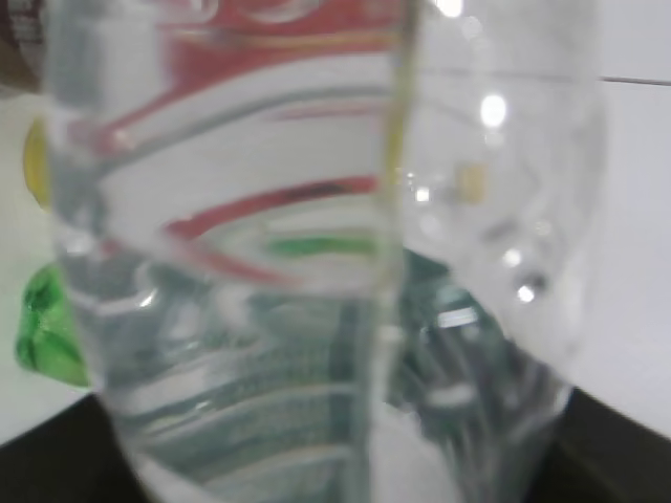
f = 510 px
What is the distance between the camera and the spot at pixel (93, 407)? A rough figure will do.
approx. 77mm
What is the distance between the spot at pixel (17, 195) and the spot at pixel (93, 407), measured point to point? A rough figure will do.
approx. 170mm
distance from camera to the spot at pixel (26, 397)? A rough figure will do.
approx. 229mm
